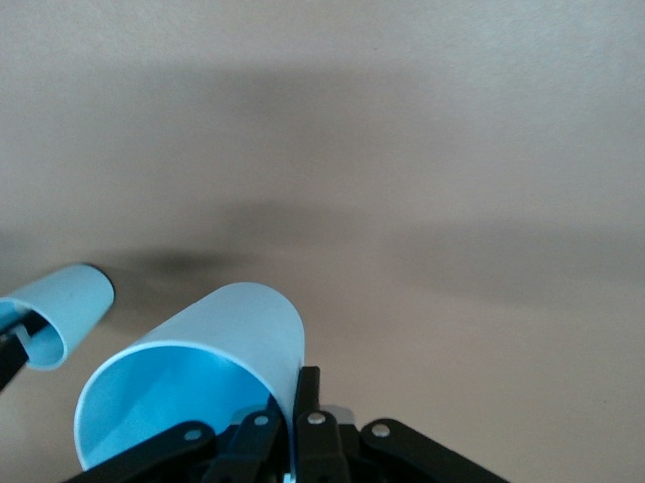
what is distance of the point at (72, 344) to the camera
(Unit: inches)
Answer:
approx. 13.7 inches
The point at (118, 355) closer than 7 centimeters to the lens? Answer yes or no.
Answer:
no
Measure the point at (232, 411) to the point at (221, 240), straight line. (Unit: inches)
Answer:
approx. 7.4 inches
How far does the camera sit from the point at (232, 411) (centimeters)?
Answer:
approx. 19.9 centimeters
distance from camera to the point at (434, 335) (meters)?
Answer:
approx. 0.362 meters
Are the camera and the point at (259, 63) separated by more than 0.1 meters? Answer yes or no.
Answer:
yes
